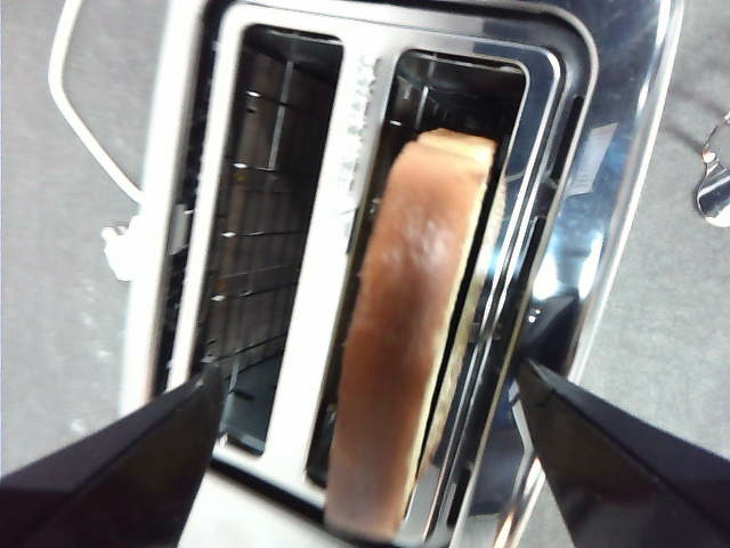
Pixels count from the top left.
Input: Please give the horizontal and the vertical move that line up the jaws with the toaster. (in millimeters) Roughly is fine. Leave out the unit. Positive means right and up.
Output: (-32, +62)
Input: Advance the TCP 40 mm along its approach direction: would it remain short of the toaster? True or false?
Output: True
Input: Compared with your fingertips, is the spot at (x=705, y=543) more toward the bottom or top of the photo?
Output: Bottom
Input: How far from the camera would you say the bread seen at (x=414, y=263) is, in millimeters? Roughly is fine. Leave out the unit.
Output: 103
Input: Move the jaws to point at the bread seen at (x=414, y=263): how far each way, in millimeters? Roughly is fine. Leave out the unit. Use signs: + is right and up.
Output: (+8, +38)
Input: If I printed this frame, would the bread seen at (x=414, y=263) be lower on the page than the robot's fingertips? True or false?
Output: False
